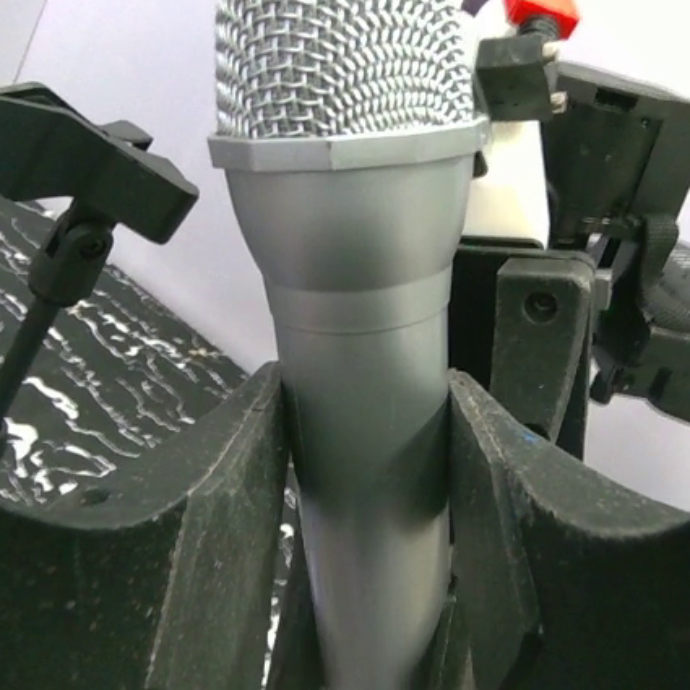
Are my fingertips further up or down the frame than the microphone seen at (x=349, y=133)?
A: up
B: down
B: down
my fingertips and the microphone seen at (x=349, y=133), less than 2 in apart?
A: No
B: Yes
A: No
